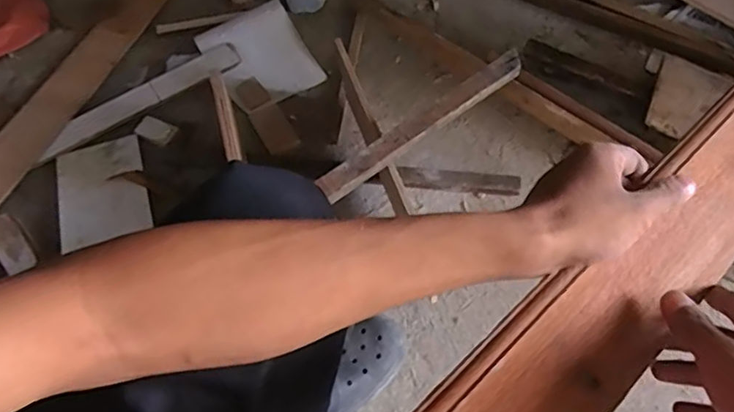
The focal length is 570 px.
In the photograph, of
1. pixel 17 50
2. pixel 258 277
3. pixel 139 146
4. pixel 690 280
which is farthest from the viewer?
pixel 17 50

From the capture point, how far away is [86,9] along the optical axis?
114.9cm

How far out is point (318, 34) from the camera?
3.732 ft

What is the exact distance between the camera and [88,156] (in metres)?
0.966

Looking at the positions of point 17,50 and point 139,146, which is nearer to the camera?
point 139,146

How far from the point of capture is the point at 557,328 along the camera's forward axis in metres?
0.343

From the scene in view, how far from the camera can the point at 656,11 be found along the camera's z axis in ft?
3.730

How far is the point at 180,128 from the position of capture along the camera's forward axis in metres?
1.008

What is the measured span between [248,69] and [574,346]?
2.808 ft

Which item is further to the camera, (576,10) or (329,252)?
(576,10)

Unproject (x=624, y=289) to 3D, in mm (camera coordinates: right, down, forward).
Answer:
(165, 53, 364)

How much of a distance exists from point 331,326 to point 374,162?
450 mm

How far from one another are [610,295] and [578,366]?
51mm

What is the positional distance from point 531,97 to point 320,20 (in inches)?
18.03

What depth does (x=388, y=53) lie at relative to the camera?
1.112 meters

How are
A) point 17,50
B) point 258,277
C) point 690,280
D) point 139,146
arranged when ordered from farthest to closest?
1. point 17,50
2. point 139,146
3. point 690,280
4. point 258,277

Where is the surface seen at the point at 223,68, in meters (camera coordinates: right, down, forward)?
(-0.260, -0.251, 1.044)

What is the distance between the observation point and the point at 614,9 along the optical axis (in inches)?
44.75

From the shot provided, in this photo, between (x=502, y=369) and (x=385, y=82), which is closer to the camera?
(x=502, y=369)

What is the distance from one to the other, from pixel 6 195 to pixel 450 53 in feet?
2.501

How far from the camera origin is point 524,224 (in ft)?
1.085

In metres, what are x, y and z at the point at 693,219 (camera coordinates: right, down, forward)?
(0.229, 0.009, 0.395)

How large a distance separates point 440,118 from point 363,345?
323 millimetres
